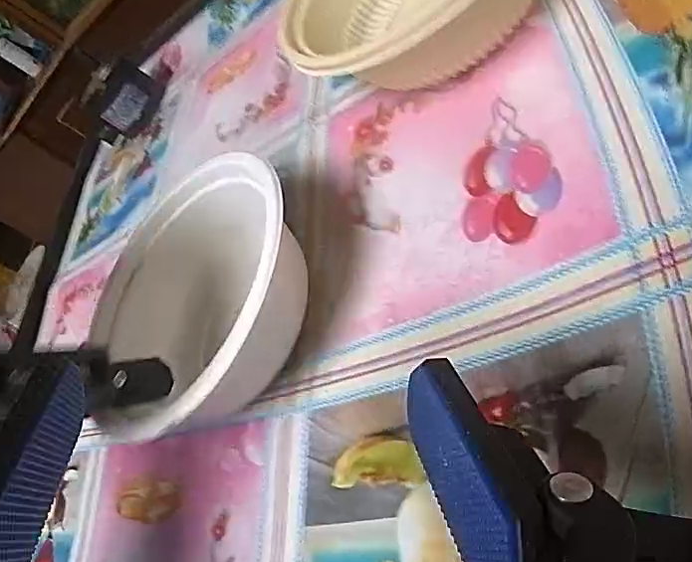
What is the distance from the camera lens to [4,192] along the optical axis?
1485 millimetres

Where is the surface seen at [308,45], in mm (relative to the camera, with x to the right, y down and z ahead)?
(-16, -109, 270)

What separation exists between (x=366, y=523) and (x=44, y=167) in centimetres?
147.8

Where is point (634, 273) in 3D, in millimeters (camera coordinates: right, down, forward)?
(84, 0, 163)

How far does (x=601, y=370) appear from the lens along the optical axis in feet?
0.52

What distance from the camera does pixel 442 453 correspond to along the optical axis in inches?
4.03

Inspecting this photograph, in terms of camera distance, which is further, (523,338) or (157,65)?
(157,65)

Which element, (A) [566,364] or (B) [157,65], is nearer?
(A) [566,364]

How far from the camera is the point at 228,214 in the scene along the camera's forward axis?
27.0cm

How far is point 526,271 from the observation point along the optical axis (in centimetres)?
19.0

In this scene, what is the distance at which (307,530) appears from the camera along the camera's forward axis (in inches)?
7.88

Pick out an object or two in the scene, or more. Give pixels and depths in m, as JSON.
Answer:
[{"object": "white bowl", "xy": [215, 278], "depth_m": 0.280}]

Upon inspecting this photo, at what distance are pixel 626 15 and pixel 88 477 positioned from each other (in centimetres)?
34.0

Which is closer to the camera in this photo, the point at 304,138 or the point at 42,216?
the point at 304,138

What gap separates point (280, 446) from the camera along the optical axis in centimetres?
22.7

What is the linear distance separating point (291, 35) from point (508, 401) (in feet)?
0.64

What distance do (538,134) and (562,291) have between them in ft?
0.20

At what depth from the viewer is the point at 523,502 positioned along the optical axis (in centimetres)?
8.0
